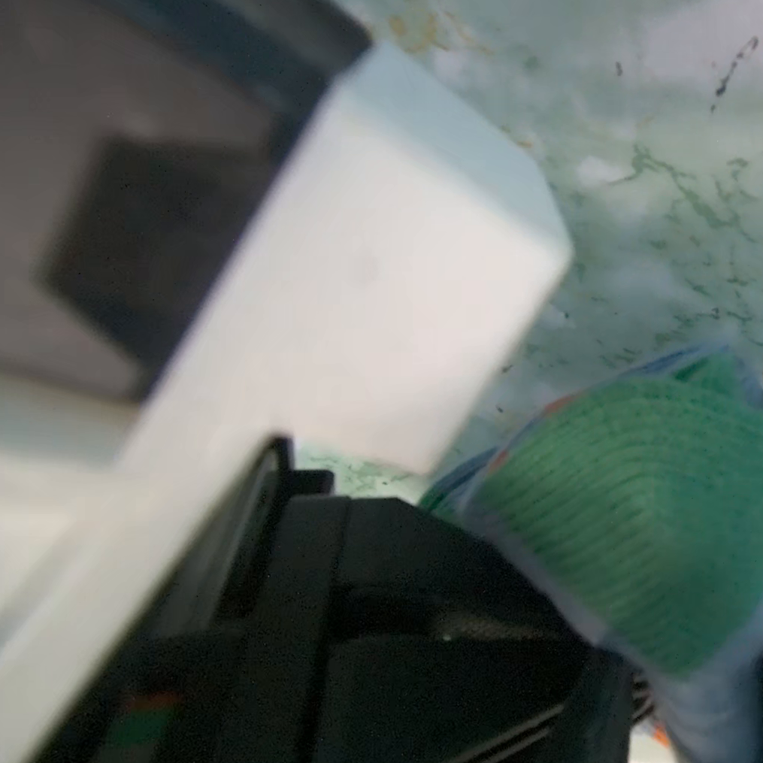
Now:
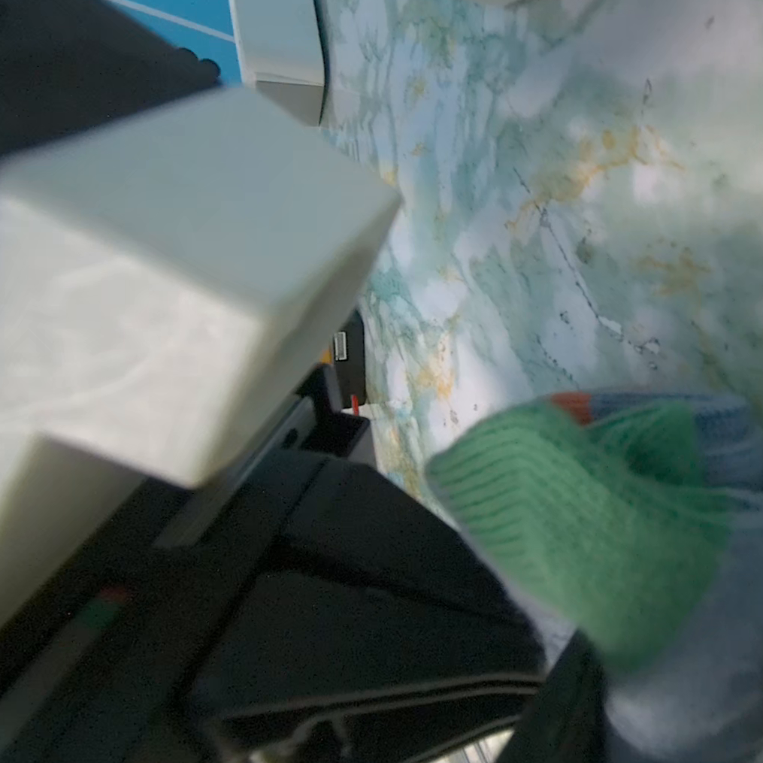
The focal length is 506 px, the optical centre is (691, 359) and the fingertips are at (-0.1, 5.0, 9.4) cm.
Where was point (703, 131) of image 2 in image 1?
[508, 19]
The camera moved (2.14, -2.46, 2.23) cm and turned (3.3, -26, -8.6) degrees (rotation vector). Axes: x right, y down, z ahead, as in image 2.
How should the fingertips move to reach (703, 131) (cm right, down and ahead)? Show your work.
Match in image 1: (508, 19)
Lens distortion: small
With the camera's turn undone = (508, 19) rotated by (-3.3, 26, 8.6) degrees = (793, 65)
Shift in x = 793 − 703 = 90 px
Pixels from centre = 793 − 691 = 102 px
Depth = (focal length × move right − pixels from centre × move ahead) / shift = (506 × 2.14 − 102 × 2.23) / 90 = (1082.84 − 227.46) / 90 = 855.38 / 90 = 9.5 cm
Right of the camera ≈ 0.2 cm
Down from the camera ≈ -4.0 cm
From the fingertips = (right, down, depth) − fingertips = (0.2, -4.0, 9.5) − (-0.1, 5.0, 9.4) = (0.3, -9.0, 0.1) cm
Between the fingers? no
